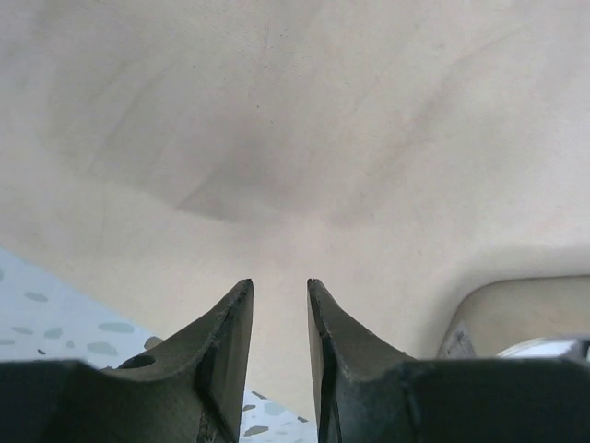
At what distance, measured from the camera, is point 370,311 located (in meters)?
0.223

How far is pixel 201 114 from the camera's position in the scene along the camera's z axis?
0.474ft

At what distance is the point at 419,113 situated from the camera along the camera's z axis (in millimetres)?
149

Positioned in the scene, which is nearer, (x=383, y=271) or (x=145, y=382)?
(x=145, y=382)

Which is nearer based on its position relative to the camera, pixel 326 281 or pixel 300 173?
pixel 300 173

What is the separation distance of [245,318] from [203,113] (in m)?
0.087

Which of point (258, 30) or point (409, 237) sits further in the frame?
point (409, 237)

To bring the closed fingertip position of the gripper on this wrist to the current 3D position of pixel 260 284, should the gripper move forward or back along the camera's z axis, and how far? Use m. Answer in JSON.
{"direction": "forward", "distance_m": 0.055}

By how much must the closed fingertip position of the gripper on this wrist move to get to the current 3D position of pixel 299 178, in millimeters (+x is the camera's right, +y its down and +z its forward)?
(7, -45, 16)

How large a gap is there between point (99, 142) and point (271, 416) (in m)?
0.259

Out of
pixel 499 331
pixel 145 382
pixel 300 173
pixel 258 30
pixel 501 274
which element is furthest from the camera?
pixel 501 274

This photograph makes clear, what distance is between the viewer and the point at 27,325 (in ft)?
0.704

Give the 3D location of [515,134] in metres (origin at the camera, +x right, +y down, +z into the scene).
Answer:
(0.095, -0.040, 0.157)

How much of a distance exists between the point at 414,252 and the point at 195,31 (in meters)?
0.147

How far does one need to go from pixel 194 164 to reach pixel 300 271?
3.20 inches

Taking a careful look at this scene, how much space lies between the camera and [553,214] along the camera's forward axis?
18.5 centimetres

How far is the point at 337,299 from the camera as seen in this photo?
0.704 ft

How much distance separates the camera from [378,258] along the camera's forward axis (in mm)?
197

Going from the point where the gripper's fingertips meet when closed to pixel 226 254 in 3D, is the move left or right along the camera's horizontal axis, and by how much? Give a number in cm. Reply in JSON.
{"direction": "left", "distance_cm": 3.1}

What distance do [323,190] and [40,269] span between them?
0.155 m

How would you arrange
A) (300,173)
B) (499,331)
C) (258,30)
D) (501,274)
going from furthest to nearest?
(501,274) > (499,331) > (300,173) > (258,30)

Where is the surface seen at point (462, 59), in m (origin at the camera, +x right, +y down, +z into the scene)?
(0.062, -0.063, 0.137)

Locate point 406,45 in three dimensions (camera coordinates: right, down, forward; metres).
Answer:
(0.039, -0.067, 0.133)

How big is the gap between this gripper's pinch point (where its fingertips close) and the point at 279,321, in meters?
0.085

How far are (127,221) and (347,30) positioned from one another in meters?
0.130

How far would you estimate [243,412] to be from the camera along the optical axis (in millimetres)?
88

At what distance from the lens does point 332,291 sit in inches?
8.28
